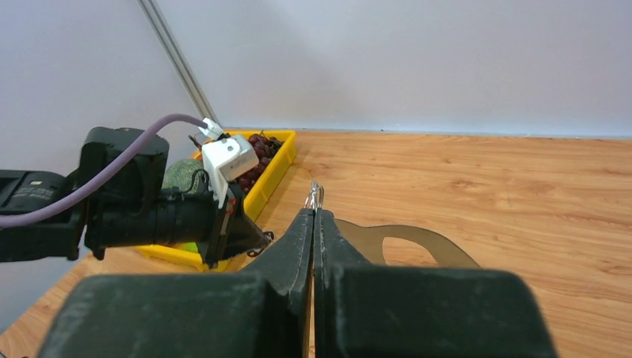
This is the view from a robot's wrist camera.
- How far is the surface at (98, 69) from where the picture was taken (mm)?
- 756mm
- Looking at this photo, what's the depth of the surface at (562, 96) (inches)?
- 22.3in
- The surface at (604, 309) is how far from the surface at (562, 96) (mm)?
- 373mm
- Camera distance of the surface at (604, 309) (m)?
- 0.371m
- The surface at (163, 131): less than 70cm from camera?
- no
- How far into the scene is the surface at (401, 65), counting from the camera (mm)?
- 661mm
